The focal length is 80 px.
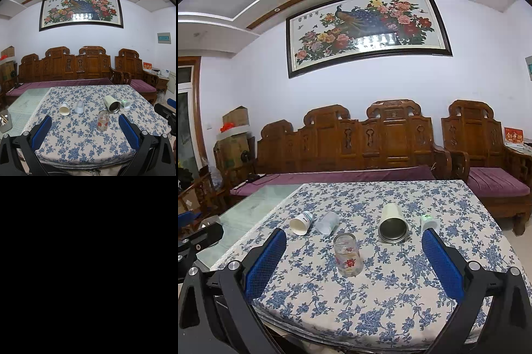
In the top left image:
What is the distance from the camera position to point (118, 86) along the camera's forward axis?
966 mm

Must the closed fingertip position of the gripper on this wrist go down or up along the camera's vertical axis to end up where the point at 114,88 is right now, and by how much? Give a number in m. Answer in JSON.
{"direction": "up", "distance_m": 0.037}

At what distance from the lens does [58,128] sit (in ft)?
1.345

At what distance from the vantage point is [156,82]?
117.7 centimetres

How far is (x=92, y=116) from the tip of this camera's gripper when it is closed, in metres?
0.407

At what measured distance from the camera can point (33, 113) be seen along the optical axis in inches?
20.00

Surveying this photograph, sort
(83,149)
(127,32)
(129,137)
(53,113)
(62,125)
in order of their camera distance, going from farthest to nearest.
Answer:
(127,32) > (53,113) > (62,125) > (83,149) > (129,137)

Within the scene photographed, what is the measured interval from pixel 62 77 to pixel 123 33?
5.306 ft

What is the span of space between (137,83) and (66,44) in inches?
60.95

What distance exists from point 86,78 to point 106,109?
1.113 metres

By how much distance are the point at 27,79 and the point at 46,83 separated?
0.639m

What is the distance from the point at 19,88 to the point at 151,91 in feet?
7.968

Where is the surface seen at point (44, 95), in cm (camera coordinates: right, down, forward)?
(-44.9, 7.4, 77.6)

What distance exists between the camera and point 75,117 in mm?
501

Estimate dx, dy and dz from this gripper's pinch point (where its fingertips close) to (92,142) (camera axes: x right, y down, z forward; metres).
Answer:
(0.026, 0.216, 0.208)

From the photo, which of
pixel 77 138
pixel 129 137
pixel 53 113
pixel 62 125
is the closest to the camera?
pixel 129 137

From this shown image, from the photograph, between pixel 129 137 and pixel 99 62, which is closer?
pixel 129 137

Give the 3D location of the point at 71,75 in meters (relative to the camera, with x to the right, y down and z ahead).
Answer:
(-0.317, -0.246, 1.590)

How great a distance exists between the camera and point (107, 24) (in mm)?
1340

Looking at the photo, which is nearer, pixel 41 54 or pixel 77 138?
pixel 77 138

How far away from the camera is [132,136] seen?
6.9cm

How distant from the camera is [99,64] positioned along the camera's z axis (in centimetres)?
158.1

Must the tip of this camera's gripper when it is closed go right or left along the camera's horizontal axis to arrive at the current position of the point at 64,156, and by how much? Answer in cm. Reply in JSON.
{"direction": "left", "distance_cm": 9.5}

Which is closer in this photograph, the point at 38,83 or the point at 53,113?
the point at 53,113

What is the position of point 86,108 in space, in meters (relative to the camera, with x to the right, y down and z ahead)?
(-0.014, 0.147, 0.590)

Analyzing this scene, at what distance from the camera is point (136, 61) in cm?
157.7

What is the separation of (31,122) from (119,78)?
3.835ft
